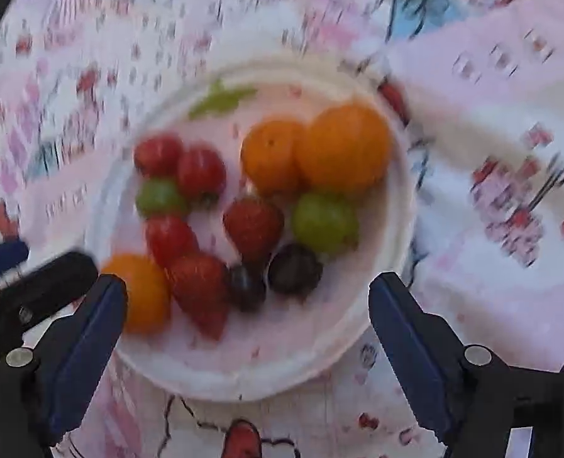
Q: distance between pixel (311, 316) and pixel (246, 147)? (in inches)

3.6 in

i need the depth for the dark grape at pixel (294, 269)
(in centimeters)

18.1 cm

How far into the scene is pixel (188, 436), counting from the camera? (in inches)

7.3 in

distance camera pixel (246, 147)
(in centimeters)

19.6 cm

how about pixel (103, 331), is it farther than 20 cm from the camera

no

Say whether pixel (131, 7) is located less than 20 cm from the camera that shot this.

no

